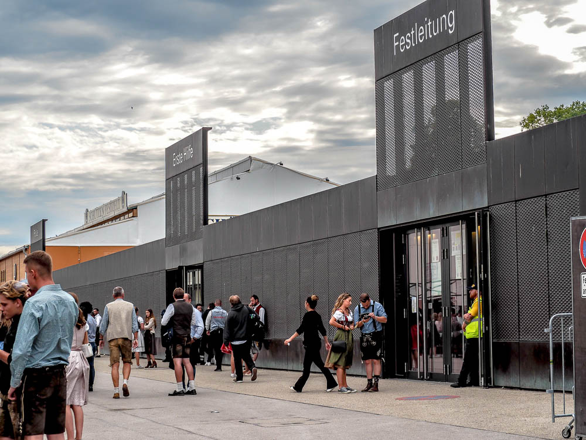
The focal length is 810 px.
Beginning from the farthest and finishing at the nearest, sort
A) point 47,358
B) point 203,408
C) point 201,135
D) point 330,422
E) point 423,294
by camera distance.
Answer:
point 201,135 > point 423,294 > point 203,408 > point 330,422 > point 47,358

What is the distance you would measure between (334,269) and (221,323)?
4126 mm

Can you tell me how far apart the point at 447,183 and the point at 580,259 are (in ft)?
21.4

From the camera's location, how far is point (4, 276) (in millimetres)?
77188

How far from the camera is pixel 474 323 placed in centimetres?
1310

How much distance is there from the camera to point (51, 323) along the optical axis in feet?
19.9

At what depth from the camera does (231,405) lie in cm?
1205

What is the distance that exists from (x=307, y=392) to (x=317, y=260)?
5.16 metres

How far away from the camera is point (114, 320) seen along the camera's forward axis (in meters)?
13.7

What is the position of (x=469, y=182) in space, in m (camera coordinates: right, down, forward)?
(2.96, -0.64, 13.59)

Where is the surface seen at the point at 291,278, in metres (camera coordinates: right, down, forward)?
(-0.04, 1.41, 19.53)

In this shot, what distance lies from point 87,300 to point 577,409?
33.6 metres

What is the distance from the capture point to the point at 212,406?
11883 mm

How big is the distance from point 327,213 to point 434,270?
404cm

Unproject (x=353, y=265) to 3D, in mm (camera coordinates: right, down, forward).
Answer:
(1257, 951, 16906)

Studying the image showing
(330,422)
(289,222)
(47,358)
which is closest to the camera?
(47,358)

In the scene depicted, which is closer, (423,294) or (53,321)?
(53,321)

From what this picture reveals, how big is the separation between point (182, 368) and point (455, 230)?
5273 mm

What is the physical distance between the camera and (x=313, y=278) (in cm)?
1853

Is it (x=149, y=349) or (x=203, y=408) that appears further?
(x=149, y=349)

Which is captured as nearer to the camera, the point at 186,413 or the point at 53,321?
the point at 53,321

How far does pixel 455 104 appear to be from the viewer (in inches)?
553

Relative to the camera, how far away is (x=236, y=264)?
2272 centimetres
